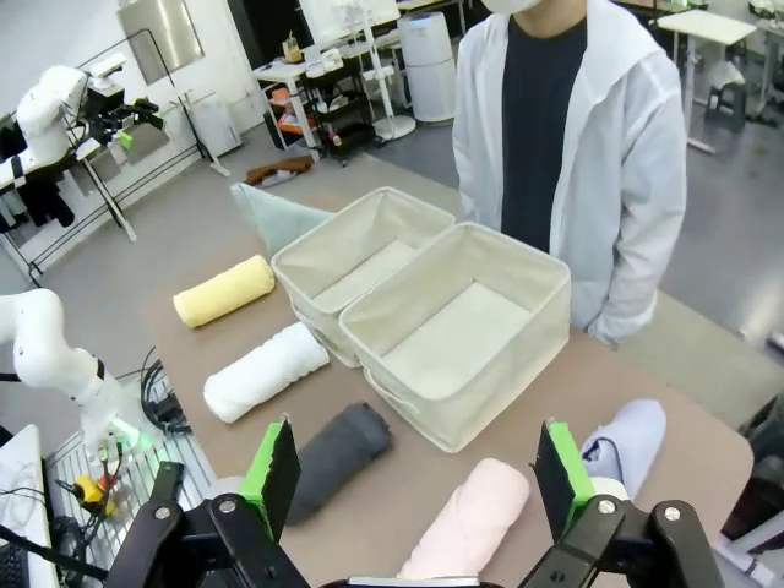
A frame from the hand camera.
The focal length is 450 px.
Is the white roll at (292, 354) the wrong answer to 'which is more to the left in this image, the white roll at (292, 354) or the pink roll at (461, 542)?'
Answer:
no
If the arm picks up the white roll at (292, 354) and sets it down on the pink roll at (461, 542), is its sideways motion in the image rightward?
Answer:
yes
Pulled directly away from the camera, would the white roll at (292, 354) lead the way ahead of the pink roll at (461, 542)?
Answer:
yes
Compared with the pink roll at (461, 542), does the white roll at (292, 354) need the focus ring turned more toward minimum focus?
Answer:
no
